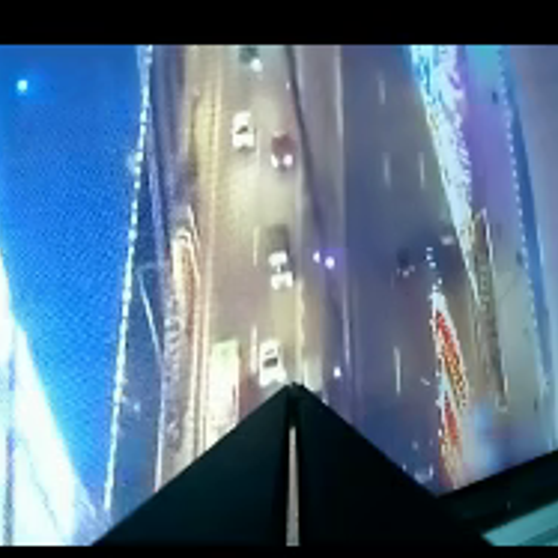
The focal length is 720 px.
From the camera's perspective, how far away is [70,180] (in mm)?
312

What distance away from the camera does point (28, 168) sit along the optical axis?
305 millimetres

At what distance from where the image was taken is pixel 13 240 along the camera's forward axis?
0.30 metres

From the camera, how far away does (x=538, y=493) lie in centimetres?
42.5

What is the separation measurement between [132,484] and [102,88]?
0.591 feet

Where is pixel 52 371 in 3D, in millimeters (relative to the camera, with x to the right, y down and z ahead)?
(-100, 41, 314)

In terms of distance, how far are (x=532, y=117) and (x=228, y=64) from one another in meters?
0.18

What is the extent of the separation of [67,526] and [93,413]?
5.3 cm

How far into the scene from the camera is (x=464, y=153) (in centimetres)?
39.3

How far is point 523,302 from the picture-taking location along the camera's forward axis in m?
0.42

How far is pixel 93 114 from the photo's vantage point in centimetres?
31.4

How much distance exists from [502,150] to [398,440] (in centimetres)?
17.1

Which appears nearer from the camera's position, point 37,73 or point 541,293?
point 37,73

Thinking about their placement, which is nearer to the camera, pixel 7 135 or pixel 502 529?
pixel 7 135

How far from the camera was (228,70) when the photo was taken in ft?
1.11

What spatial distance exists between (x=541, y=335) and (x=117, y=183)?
260 mm

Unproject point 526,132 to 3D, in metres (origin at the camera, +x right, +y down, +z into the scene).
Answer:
(0.140, -0.082, 0.409)

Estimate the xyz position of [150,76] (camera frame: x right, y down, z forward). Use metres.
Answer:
(-0.057, -0.091, 0.324)

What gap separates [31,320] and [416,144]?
213mm

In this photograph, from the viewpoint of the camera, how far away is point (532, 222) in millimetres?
414
